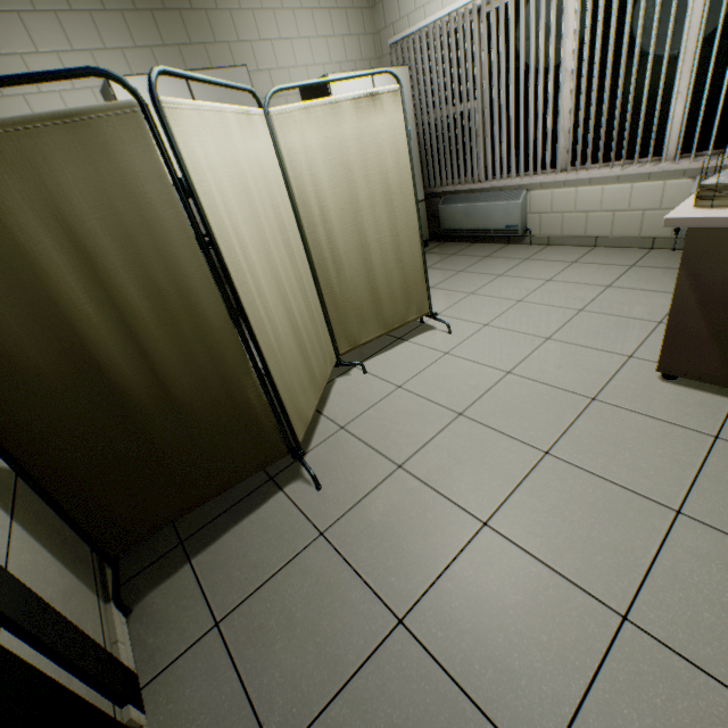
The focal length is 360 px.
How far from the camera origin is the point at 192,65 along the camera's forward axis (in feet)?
11.6

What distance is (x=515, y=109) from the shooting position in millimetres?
4004

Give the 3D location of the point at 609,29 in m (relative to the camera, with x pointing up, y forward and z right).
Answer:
(2.91, 3.17, 2.13)

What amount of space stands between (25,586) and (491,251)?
4.73 metres

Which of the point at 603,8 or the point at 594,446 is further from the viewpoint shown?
the point at 603,8

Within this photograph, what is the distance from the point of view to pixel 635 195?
3432mm

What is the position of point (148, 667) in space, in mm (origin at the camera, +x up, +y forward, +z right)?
(-1096, 1315, -779)

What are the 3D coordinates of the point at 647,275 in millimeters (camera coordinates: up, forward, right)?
(742, 3062, 2388)

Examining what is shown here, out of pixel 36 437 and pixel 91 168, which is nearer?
pixel 91 168

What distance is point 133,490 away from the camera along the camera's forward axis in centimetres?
152

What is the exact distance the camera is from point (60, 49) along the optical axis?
2.96 meters

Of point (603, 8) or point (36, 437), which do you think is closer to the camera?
point (36, 437)

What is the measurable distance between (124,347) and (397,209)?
189 centimetres

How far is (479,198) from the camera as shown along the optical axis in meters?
4.55

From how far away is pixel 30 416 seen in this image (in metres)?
1.24

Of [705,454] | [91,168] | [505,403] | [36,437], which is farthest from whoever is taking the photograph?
[505,403]

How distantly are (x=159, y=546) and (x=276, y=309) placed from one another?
128 cm

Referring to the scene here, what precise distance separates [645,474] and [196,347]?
6.38 ft

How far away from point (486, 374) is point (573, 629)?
4.77 feet

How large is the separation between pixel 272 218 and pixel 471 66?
3.59 m

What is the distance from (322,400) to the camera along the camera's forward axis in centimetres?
252

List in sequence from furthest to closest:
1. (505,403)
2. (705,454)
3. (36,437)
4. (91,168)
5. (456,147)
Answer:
1. (456,147)
2. (505,403)
3. (705,454)
4. (36,437)
5. (91,168)

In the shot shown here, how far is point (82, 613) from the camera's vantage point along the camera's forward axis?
1247mm
